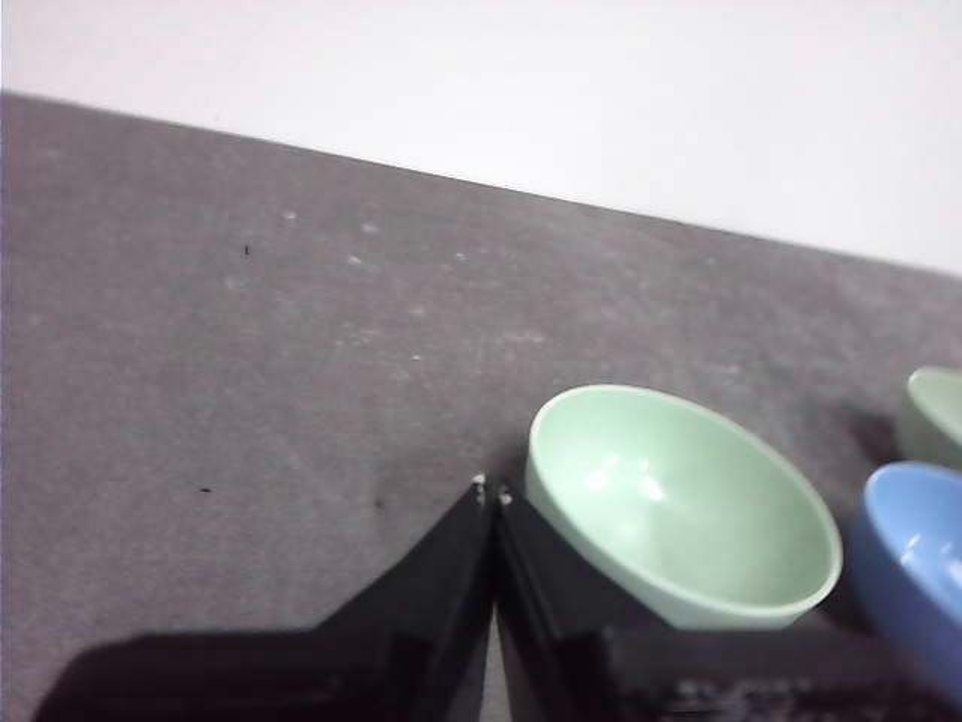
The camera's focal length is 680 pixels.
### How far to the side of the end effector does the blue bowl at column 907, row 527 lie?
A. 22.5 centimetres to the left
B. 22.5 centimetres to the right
B.

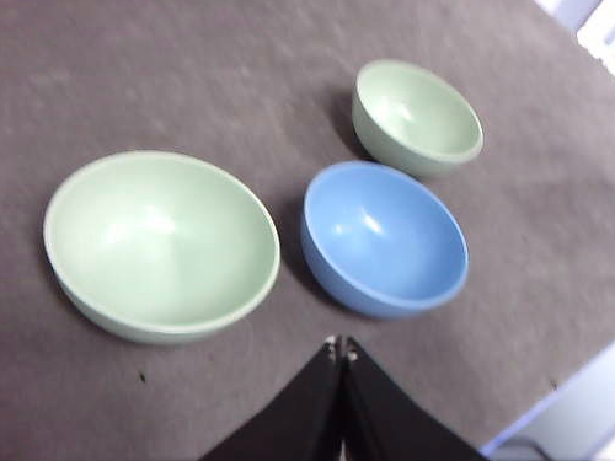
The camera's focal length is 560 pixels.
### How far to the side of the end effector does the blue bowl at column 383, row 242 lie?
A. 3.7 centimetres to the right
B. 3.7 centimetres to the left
A.

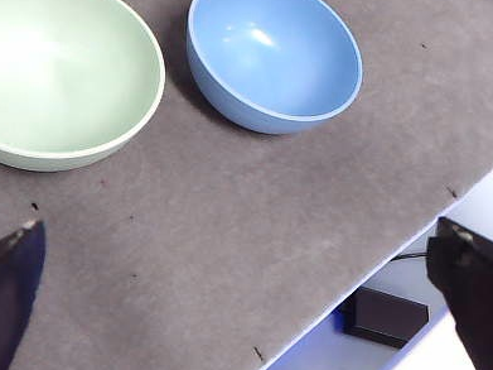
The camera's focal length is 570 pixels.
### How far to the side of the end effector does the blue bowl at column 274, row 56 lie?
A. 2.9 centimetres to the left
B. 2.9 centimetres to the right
B.

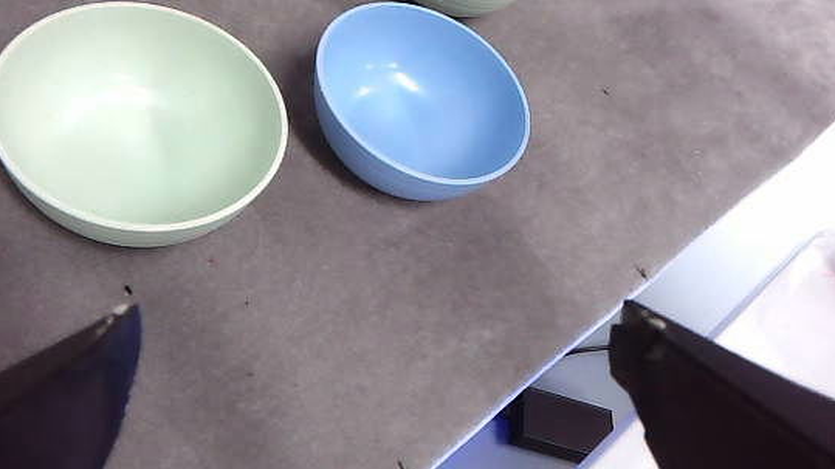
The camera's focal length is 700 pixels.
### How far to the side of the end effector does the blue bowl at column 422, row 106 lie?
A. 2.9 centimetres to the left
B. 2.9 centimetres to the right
B.

